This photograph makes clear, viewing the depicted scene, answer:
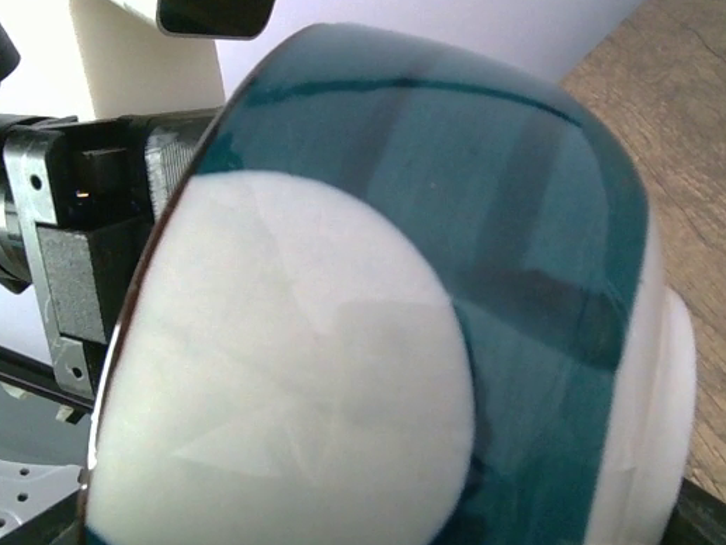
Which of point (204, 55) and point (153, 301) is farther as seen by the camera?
point (204, 55)

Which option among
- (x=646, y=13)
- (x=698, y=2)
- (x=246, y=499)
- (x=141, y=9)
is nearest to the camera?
(x=246, y=499)

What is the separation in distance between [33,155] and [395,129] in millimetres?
84

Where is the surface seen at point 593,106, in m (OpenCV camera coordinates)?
(0.176, -0.127, 0.411)

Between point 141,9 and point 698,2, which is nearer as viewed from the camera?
point 141,9

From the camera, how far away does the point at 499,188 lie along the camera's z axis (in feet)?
0.212

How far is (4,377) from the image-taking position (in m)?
0.701

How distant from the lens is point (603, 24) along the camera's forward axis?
50.4 cm

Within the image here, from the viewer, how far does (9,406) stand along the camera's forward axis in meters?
1.424

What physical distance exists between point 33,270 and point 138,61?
0.062 meters

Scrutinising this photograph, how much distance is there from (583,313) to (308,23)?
496 mm

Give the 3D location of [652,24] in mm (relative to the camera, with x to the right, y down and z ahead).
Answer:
(219, -188, 405)

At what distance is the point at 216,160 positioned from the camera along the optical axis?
6.4 cm

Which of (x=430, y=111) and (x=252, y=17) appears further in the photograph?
(x=252, y=17)

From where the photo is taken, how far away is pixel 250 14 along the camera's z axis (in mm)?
147

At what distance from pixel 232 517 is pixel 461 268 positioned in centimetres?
3.6

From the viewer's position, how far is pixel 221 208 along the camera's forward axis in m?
0.062

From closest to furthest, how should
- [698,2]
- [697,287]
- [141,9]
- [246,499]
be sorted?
1. [246,499]
2. [141,9]
3. [697,287]
4. [698,2]

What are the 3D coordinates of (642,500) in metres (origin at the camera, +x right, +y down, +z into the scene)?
(0.033, 0.027, 0.062)

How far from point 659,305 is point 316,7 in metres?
0.490

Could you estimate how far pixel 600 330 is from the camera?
2.38 inches

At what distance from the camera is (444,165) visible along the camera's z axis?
0.065 meters
